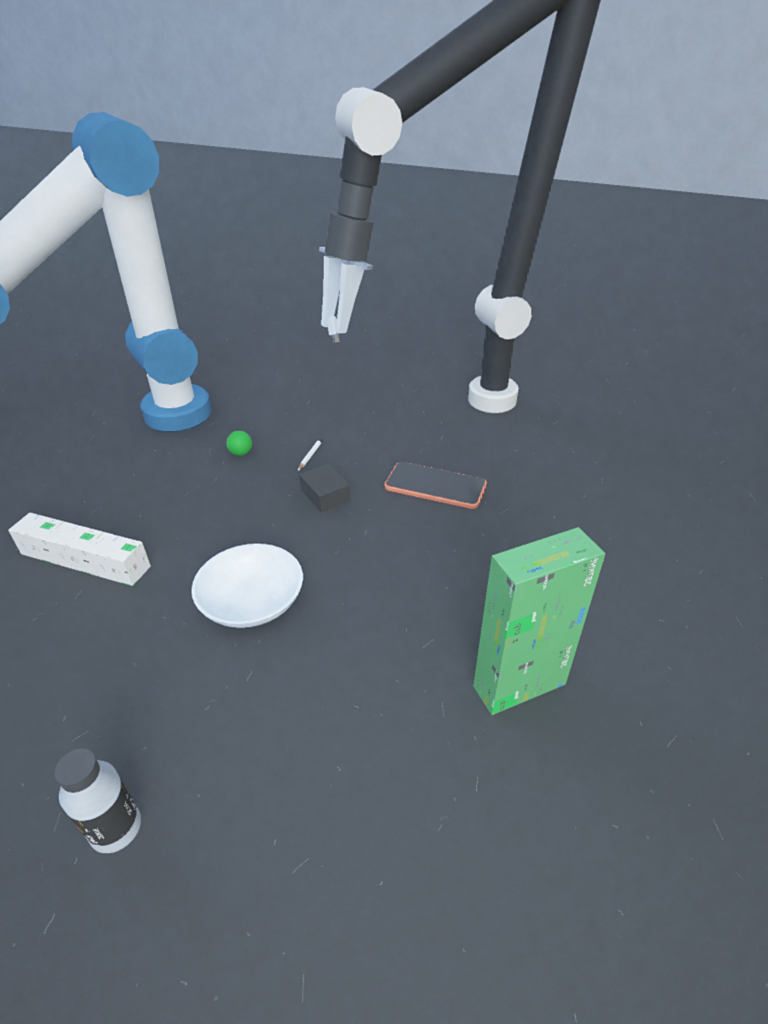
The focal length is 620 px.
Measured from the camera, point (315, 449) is 39.7 in away.
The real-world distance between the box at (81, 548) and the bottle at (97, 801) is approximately 14.5 in.
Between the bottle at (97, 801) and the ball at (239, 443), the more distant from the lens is the ball.
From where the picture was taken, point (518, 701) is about 25.3 in away.
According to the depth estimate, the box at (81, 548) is 30.4 in from the camera.
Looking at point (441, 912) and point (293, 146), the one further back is point (293, 146).
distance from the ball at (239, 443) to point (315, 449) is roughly 4.8 in
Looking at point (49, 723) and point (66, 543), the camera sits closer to point (49, 723).
